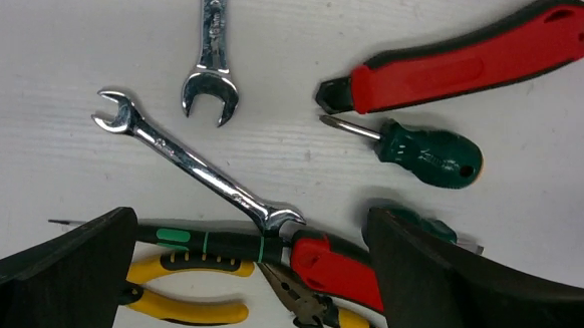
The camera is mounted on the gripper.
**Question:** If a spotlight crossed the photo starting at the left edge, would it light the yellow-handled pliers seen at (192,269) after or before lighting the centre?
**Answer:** before

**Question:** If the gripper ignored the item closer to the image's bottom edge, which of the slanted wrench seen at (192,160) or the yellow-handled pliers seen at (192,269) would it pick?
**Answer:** the slanted wrench

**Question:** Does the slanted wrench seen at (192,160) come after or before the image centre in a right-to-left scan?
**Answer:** after

